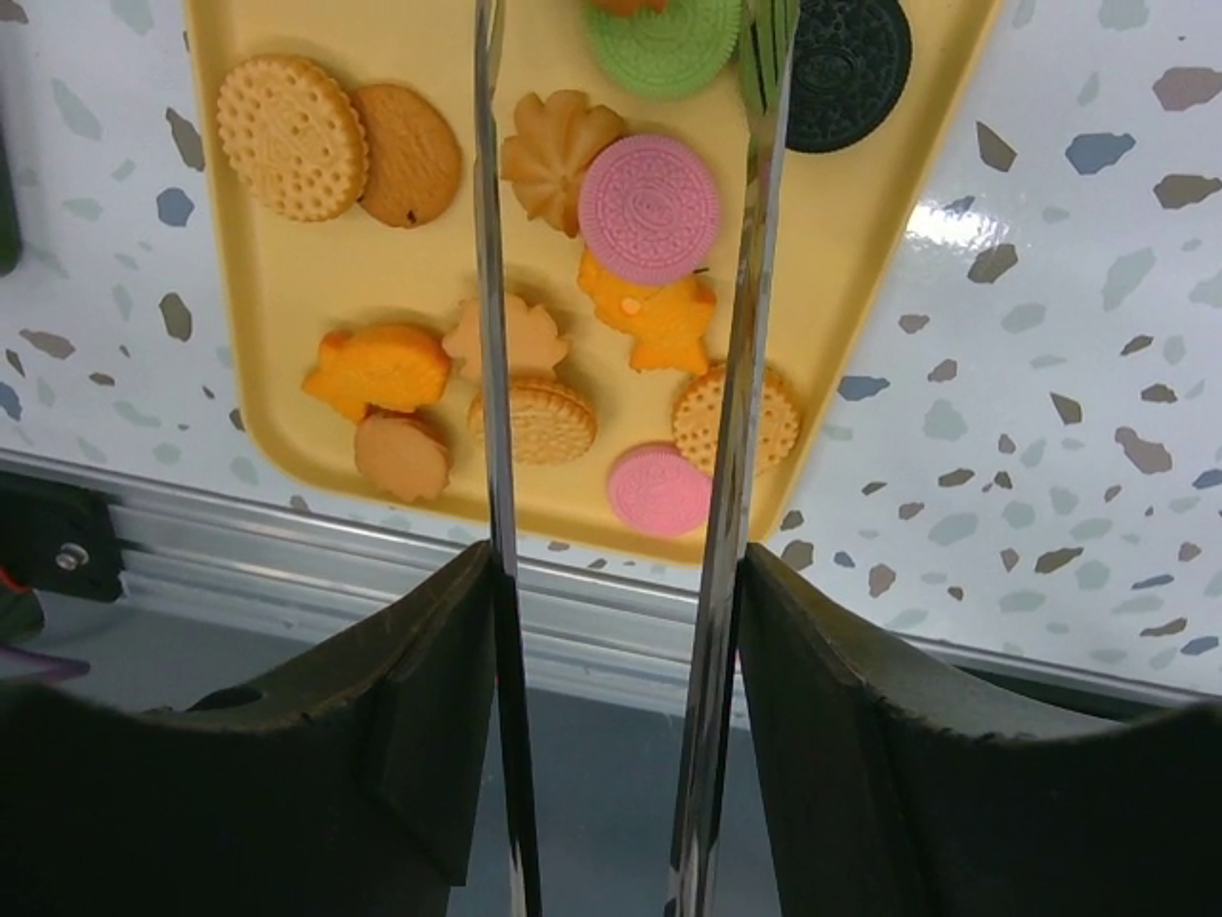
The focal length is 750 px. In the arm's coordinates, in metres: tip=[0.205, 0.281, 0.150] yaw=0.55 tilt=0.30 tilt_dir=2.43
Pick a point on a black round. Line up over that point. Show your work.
Black round: pixel (850, 42)
Where the gripper would land: (658, 317)
Offset right in the image ≈ 0.051 m
Offset up in the image ≈ 0.081 m
Image right, in the arm's axes = (cos(yaw), sin(yaw)) = (cos(0.55), sin(0.55)) = (0.853, 0.523)
Image up, in the arm's axes = (-sin(yaw), cos(yaw)) = (-0.523, 0.853)
Move = offset right · image right + offset up · image up = 0.051 · (0.853, 0.523) + 0.081 · (-0.523, 0.853) = (0.001, 0.096) m
Target = tip + move = (0.205, 0.281) + (0.001, 0.096) = (0.206, 0.377) m
Distance to move = √(0.001² + 0.096²) = 0.096 m
Already lined up (within 0.02 m)? 0.096 ≥ 0.02, so no
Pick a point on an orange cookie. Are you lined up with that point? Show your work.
Orange cookie: pixel (413, 182)
Where the gripper would land: (658, 317)
Offset right in the image ≈ -0.079 m
Offset up in the image ≈ 0.041 m
Image right, in the arm's axes = (cos(yaw), sin(yaw)) = (cos(0.55), sin(0.55)) = (0.853, 0.523)
Image up, in the arm's axes = (-sin(yaw), cos(yaw)) = (-0.523, 0.853)
Move = offset right · image right + offset up · image up = -0.079 · (0.853, 0.523) + 0.041 · (-0.523, 0.853) = (-0.089, -0.006) m
Target = tip + move = (0.205, 0.281) + (-0.089, -0.006) = (0.116, 0.275) m
Distance to move = √((-0.089)² + (-0.006)²) = 0.089 m
Lined up (within 0.02 m)? 0.089 ≥ 0.02, so no
